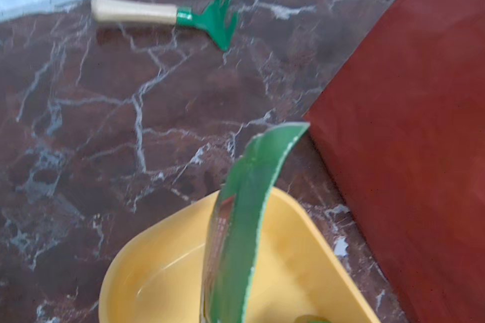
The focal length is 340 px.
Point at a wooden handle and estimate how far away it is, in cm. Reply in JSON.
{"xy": [112, 10], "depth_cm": 35.2}
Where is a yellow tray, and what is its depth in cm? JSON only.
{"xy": [305, 287], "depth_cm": 29.1}
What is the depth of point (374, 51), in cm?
26.3
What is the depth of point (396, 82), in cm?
24.8
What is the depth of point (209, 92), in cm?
36.6
